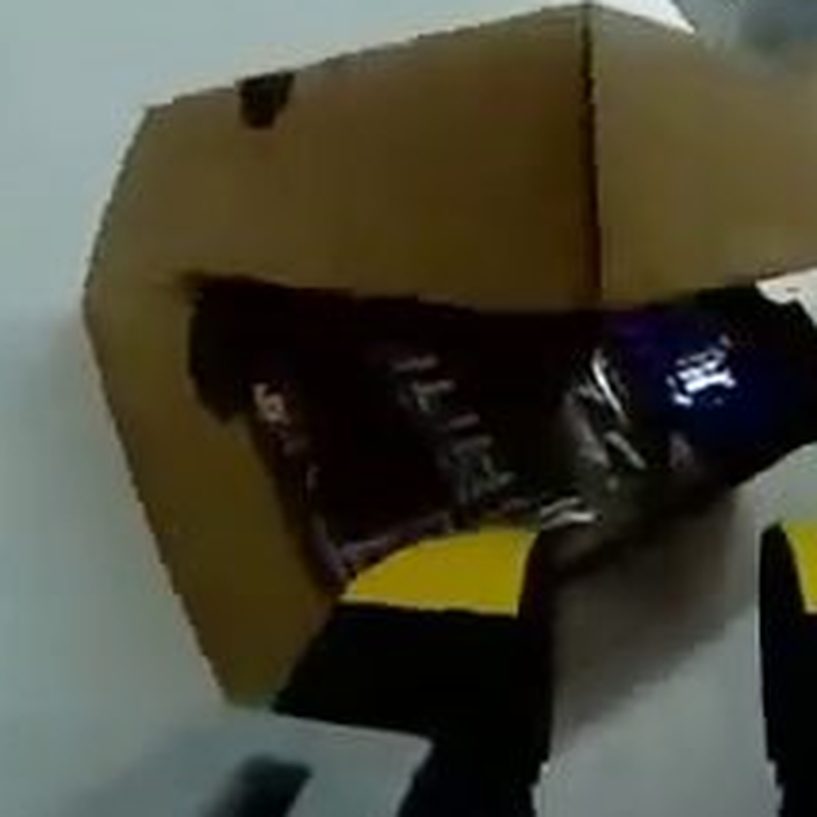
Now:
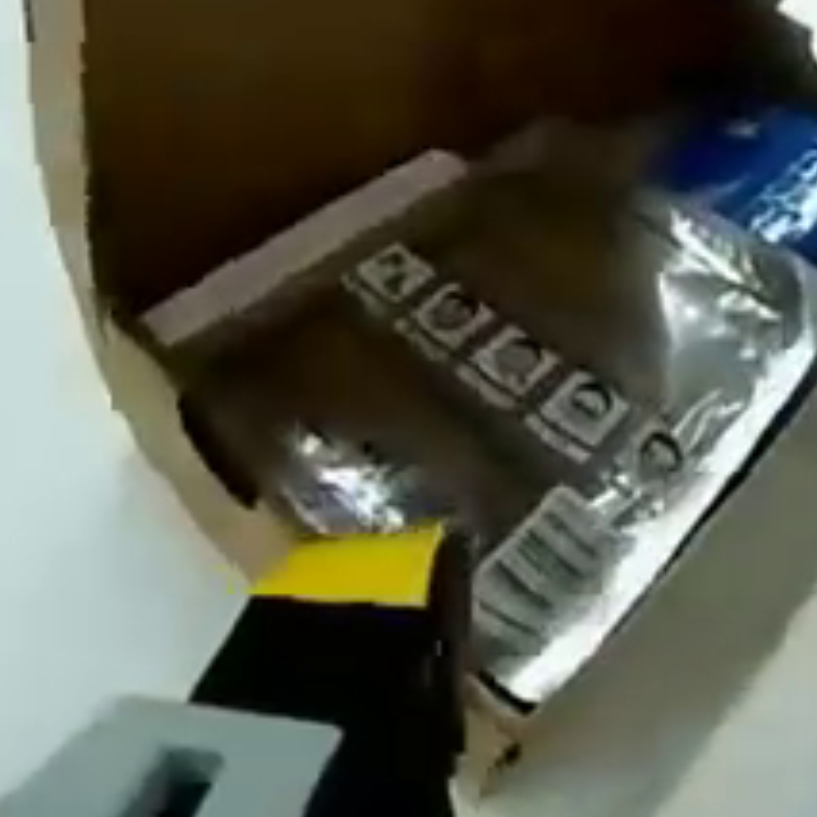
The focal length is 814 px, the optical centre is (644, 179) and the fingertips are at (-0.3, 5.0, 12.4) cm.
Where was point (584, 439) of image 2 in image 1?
[470, 486]
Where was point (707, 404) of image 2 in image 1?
[567, 505]
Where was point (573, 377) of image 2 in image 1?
[480, 438]
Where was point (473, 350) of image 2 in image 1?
[413, 382]
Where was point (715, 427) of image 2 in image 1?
[568, 526]
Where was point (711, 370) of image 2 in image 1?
[586, 483]
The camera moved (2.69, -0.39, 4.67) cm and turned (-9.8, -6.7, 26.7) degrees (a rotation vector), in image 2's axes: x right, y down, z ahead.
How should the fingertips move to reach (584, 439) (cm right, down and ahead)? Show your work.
In image 1: (470, 486)
Lens distortion: large, but it has little effect on this depth
Without the rotation = (470, 486) rotated by (9.8, 6.7, -26.7) degrees = (686, 359)
Shift in x = 686 − 584 = 102 px
Pixels from centre = 686 − 644 = 42 px
Depth = (focal length × move right − pixels from centre × move ahead) / shift = (814 × 2.69 − 42 × 4.67) / 102 = (2189.66 − 196.14) / 102 = 1993.52 / 102 = 19.5 cm
Right of the camera ≈ -1.5 cm
Down from the camera ≈ 6.5 cm
Offset = (right, down, depth) − fingertips = (-1.5, 6.5, 19.5) − (-0.3, 5.0, 12.4) = (-1.2, 1.5, 7.1) cm
Between the fingers? no
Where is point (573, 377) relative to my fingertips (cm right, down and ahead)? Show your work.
In image 1: (480, 438)
Lens distortion: small
Without the rotation = (480, 438) rotated by (9.8, 6.7, -26.7) degrees = (674, 316)
Shift in x = 674 − 573 = 101 px
Pixels from centre = 674 − 644 = 30 px
Depth = (focal length × move right − pixels from centre × move ahead) / shift = (814 × 2.69 − 30 × 4.67) / 101 = (2189.66 − 140.1) / 101 = 2049.56 / 101 = 20.3 cm
Right of the camera ≈ -1.8 cm
Down from the camera ≈ 5.1 cm
Offset = (right, down, depth) − fingertips = (-1.8, 5.1, 20.3) − (-0.3, 5.0, 12.4) = (-1.5, 0.1, 7.9) cm
Between the fingers? no
